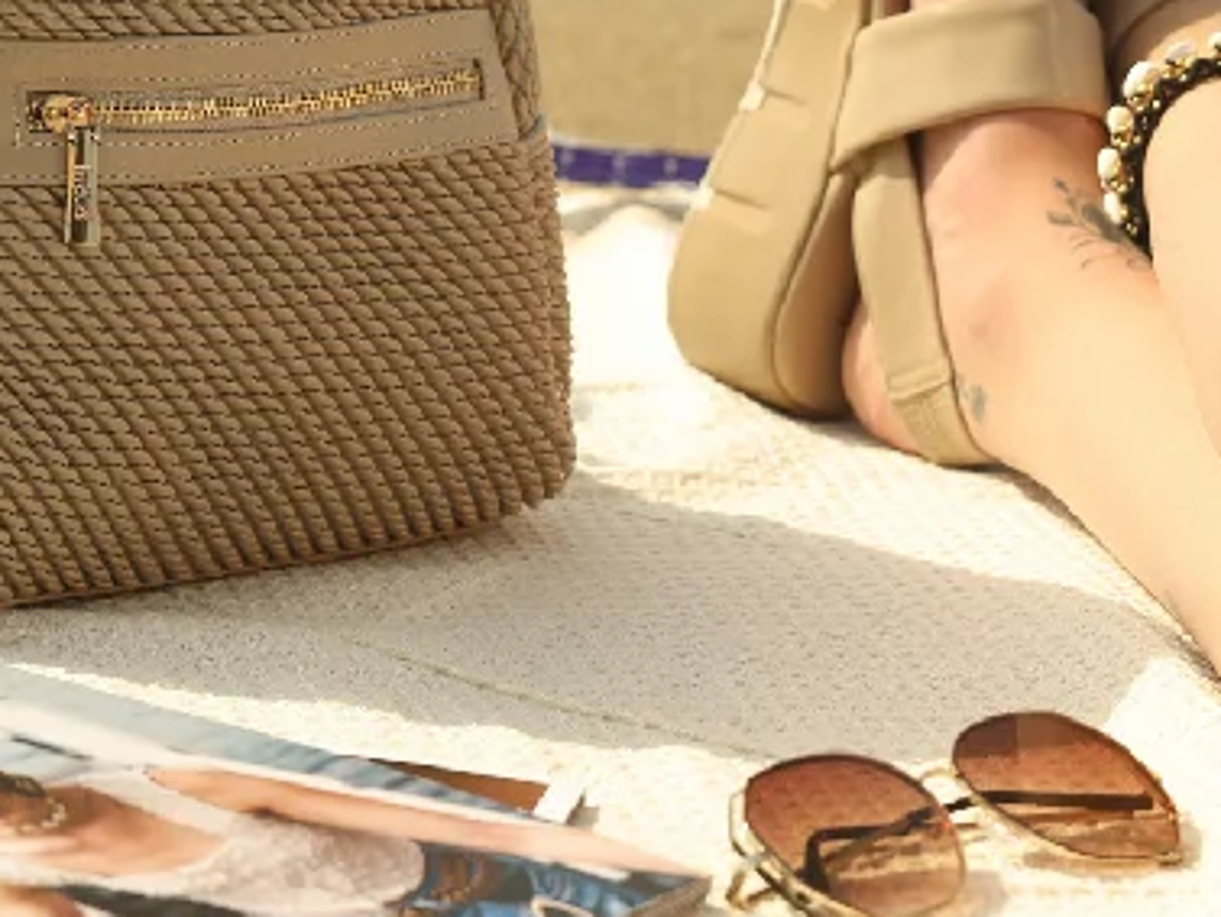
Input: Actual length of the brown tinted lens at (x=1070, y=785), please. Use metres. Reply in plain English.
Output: 0.06 m.
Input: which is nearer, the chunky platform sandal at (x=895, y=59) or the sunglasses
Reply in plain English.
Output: The sunglasses is nearer.
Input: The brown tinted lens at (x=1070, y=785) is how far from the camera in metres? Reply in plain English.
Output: Looks like 1.28 m.
